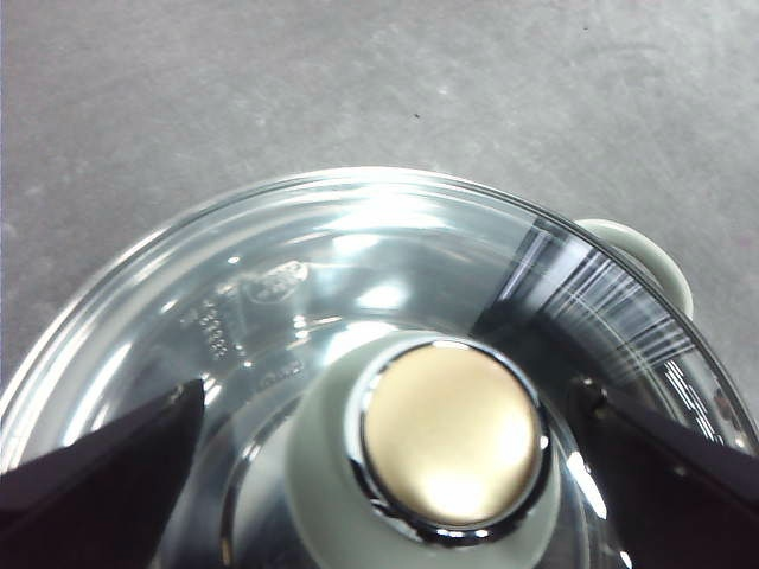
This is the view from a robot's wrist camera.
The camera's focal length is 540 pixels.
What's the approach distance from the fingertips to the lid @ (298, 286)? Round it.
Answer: 0.10 m
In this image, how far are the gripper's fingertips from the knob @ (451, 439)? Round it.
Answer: 0.02 m
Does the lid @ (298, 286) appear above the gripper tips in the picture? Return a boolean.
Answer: true
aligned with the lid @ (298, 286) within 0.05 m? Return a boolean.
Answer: true
